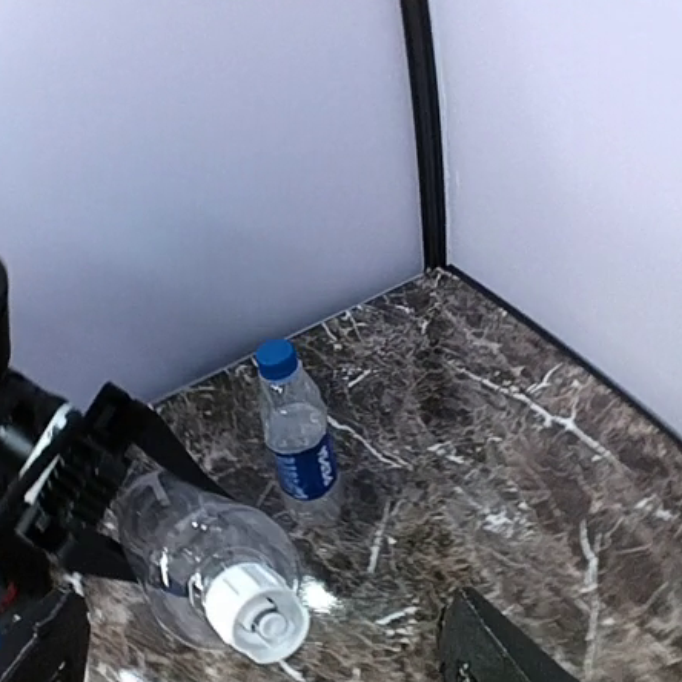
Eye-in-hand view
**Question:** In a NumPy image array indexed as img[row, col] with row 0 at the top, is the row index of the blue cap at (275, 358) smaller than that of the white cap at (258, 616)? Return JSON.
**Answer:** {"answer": "yes"}

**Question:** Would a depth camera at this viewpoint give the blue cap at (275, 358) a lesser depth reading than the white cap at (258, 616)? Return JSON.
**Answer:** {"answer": "no"}

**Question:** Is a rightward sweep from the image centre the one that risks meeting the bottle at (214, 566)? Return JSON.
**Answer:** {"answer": "no"}

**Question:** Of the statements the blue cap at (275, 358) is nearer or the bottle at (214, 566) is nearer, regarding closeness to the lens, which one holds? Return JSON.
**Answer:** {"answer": "the bottle is nearer"}

